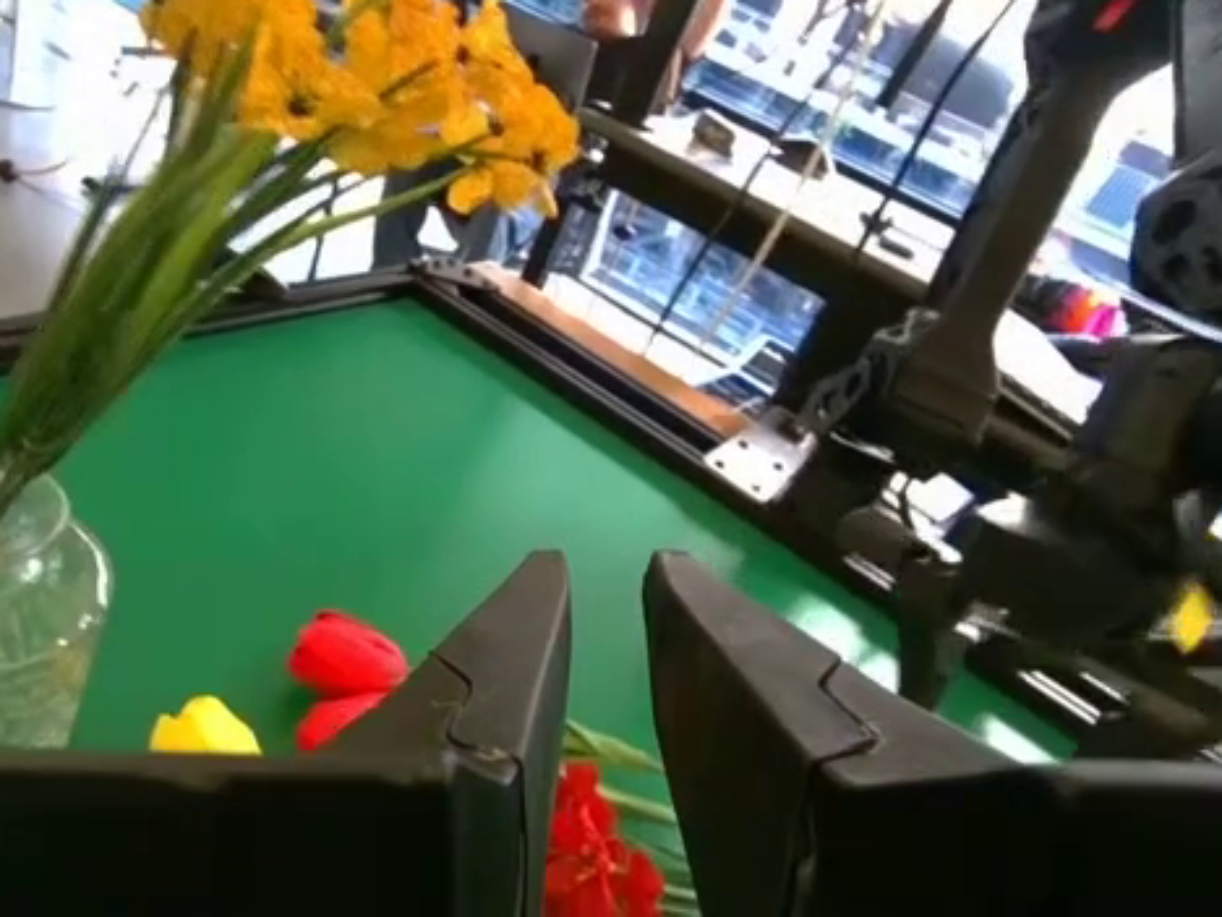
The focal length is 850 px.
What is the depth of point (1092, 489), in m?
0.318
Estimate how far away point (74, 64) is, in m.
3.750
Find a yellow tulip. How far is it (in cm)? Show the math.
Position in the image: (204, 732)
Edge pixels: (158, 722), (247, 726)
Size in pixels = √((247 − 158)² + (726 − 722)²) = 89 px
Physical size ≈ 2.9 cm
Depth = focal length × physical size ÷ size in pixels = 850 × 2.9 ÷ 89 = 27.7 cm
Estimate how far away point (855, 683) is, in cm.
7.0
